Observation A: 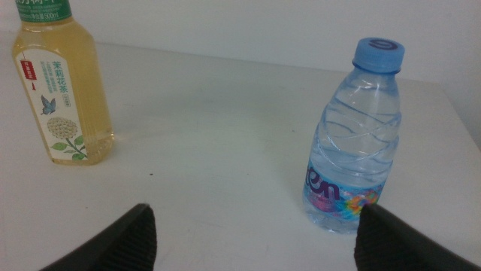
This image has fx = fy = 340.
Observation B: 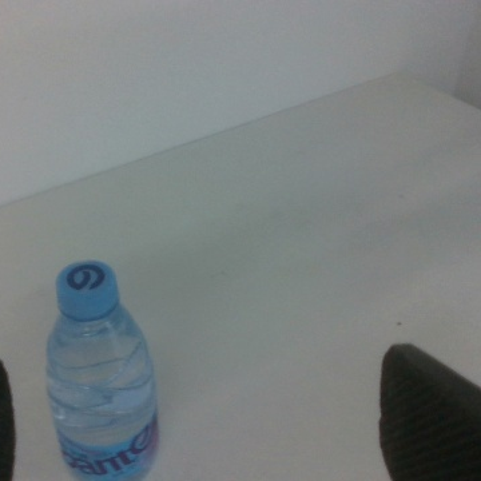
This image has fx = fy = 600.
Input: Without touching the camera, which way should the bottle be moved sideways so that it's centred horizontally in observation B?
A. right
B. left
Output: A
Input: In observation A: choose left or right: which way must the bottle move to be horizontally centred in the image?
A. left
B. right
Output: A
